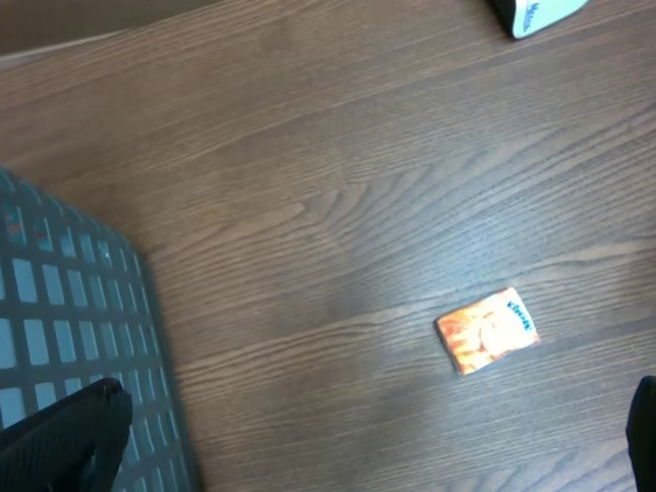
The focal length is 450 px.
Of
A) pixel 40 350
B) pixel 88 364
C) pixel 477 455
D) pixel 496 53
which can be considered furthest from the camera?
pixel 496 53

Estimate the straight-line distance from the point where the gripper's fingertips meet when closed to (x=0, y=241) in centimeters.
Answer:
24.9

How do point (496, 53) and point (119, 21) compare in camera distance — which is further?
point (119, 21)

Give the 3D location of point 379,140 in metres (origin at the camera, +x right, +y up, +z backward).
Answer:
(0.052, 0.106, -0.442)

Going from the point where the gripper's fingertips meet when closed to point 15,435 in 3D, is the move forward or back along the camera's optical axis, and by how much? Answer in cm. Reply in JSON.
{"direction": "back", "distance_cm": 2.3}

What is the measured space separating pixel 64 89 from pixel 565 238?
55.2 cm

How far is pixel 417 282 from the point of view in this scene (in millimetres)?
411

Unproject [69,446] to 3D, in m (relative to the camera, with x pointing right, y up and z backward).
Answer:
(-0.043, -0.033, -0.077)

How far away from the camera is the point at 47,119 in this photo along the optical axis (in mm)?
514

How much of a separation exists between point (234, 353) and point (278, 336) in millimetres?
45

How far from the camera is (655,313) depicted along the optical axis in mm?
369

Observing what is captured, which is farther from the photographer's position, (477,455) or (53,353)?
(477,455)

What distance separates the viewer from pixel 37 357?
9.98 inches

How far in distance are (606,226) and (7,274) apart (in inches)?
17.78

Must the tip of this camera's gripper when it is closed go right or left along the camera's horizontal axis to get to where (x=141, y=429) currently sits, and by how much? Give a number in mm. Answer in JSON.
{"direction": "left", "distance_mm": 46}

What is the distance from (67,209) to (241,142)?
0.183 meters

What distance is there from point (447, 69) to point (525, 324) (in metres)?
0.263

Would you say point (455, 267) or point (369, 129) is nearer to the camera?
point (455, 267)

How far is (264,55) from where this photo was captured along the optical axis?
0.480 meters

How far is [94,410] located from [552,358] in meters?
0.389

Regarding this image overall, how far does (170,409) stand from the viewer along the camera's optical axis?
40.0 centimetres

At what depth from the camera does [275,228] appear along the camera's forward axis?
44.5 centimetres

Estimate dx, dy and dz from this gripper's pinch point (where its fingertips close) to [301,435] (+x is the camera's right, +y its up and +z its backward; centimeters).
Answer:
(-3.1, -13.9, -31.2)

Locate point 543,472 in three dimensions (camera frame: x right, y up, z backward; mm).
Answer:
(186, -195, -365)

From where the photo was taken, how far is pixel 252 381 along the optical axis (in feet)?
1.389

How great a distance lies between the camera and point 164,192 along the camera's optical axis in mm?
473

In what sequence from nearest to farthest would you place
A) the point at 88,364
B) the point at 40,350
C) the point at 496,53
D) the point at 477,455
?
the point at 40,350 → the point at 88,364 → the point at 477,455 → the point at 496,53
